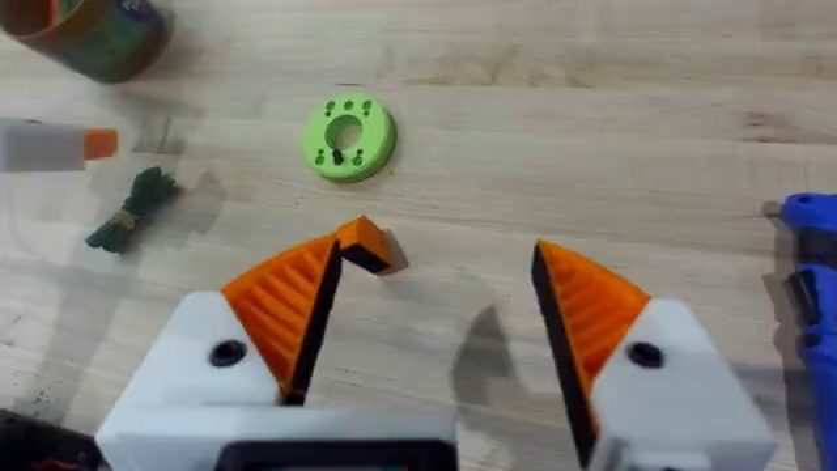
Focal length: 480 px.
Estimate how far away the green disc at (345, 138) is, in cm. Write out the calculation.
Real span ≈ 9.0 cm
Edges: (304, 138), (395, 138)
Span in the image = 395 − 304 = 91 px
Depth = focal length × real span / span in the image = 480 × 9.0 / 91 = 47.5 cm
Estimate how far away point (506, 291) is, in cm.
38.9
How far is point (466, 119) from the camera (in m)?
0.442
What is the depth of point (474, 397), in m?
0.372
